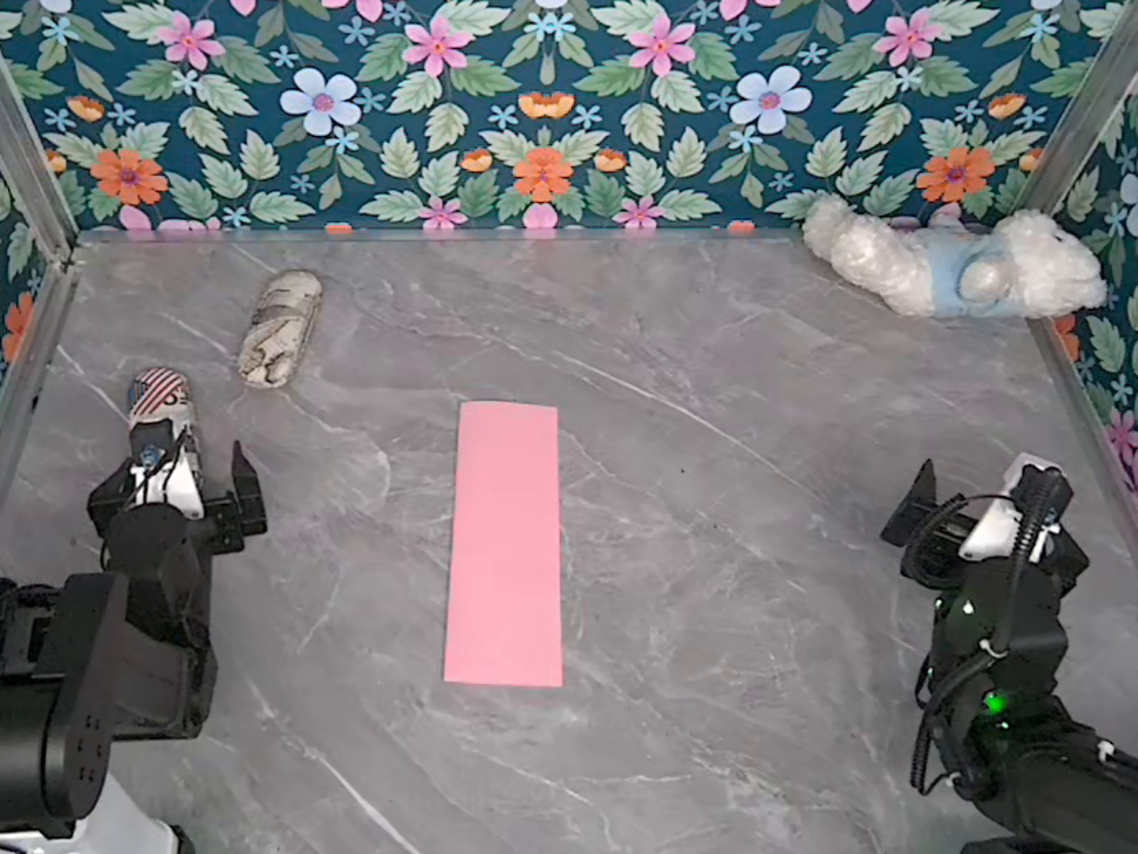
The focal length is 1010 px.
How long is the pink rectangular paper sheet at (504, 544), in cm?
29.0
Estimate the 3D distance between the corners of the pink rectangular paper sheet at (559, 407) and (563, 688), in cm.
29.0
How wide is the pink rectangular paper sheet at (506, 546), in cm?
10.7
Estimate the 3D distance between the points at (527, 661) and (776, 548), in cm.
26.8
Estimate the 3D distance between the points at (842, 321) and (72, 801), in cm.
92.8
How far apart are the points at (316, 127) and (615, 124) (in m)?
0.339
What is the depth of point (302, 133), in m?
1.156
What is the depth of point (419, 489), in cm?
100.9
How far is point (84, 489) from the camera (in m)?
1.012
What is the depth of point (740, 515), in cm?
99.1
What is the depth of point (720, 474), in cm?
102.4
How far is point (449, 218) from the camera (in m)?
1.246
